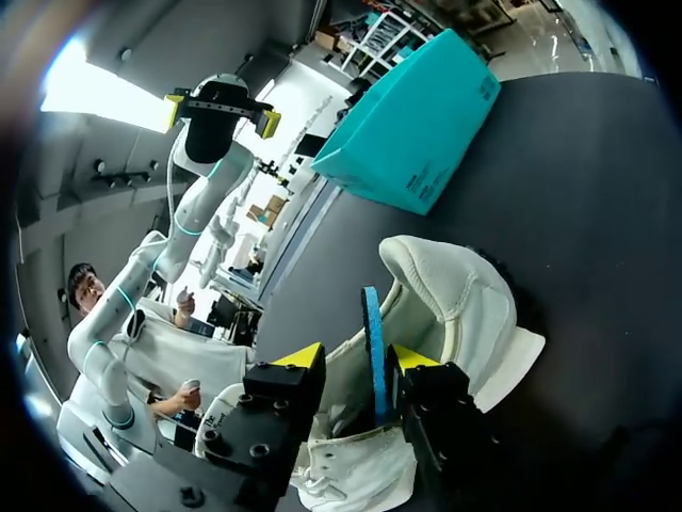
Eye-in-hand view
Out of the point at [356, 124] and the point at [321, 213], the one further from the camera is the point at [321, 213].
The distance between the camera and the point at [341, 421] comes out to 13 cm.
Checking the point at [252, 225] against the point at [518, 253], the one with less depth is the point at [518, 253].
The straight-line distance between the point at [356, 124] and the point at [321, 213] is 35 cm.
The camera sees the point at [298, 312] at a depth of 53 cm.
Measured from the camera, the point at [493, 419] is 11 cm away.
The Euclidean distance from the point at [298, 312] to the point at [252, 225] measures 424 cm.
